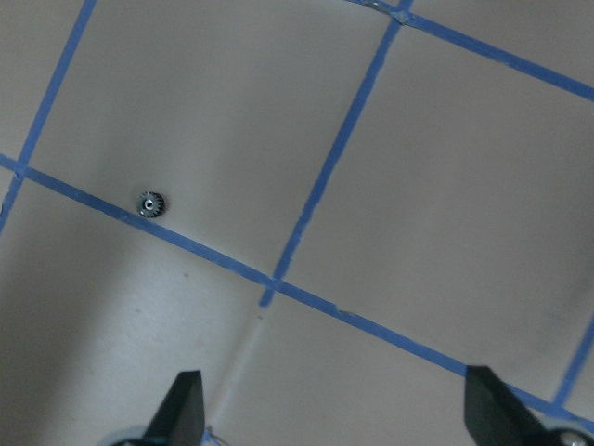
Pixel (63, 23) appears at a camera distance of 36.8 cm.
The z-distance from the camera to pixel (189, 23) is 36.0 cm.
The distance from the camera to pixel (320, 426) is 35.5 cm.
The direct distance between pixel (320, 426) and pixel (337, 31) works out to 32.4 cm.
From the look of it, pixel (9, 284) is 37.4 cm from the camera.
Relative to the camera, pixel (337, 31) sits at a depth of 35.0 cm.
The estimated depth of pixel (454, 135) from the camera is 34.5 cm.
